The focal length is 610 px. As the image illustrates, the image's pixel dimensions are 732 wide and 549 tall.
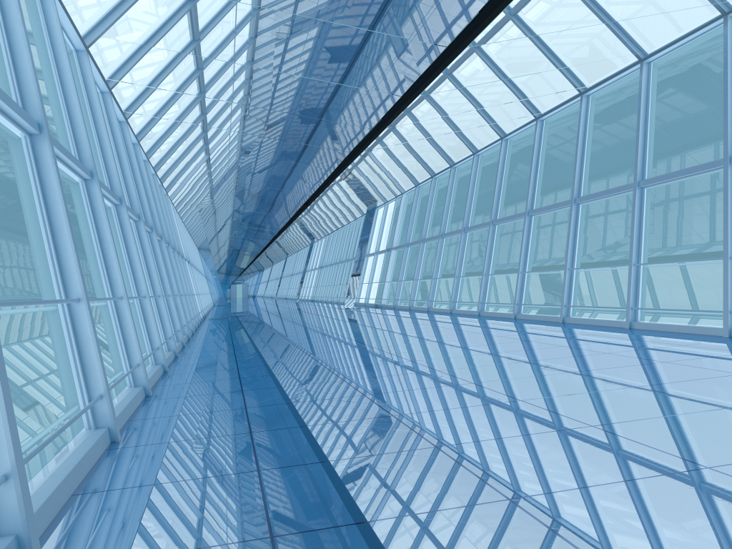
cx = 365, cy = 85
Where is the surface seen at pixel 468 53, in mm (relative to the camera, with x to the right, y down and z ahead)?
(1291, -402, 7619)

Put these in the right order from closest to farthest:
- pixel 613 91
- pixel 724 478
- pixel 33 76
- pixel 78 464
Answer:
pixel 724 478 → pixel 78 464 → pixel 33 76 → pixel 613 91

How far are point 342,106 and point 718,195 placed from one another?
1724 inches

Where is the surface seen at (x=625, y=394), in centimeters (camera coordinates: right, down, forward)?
(196, 233, 457)

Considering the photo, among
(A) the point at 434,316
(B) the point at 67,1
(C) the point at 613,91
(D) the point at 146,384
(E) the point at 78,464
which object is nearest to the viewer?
(E) the point at 78,464

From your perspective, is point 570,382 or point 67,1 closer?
point 570,382

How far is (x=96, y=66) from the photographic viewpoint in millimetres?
9604

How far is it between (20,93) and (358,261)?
22837 millimetres

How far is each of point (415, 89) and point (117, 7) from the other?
4.36m

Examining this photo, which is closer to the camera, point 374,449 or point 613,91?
point 374,449

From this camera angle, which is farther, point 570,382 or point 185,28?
point 185,28

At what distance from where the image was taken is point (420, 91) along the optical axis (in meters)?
9.03

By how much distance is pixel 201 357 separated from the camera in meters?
9.28

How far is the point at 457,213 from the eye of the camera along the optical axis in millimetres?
36787

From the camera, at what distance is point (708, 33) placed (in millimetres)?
49838

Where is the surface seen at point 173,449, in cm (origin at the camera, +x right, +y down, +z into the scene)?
(-121, 229, 381)

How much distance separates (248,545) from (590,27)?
702 centimetres

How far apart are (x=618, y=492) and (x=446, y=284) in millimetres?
33063

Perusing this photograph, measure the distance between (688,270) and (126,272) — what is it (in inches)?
1551

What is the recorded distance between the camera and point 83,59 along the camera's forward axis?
29.1 ft

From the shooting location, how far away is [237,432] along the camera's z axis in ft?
13.7

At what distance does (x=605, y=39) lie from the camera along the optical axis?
876 cm

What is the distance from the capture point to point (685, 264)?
41.1 meters
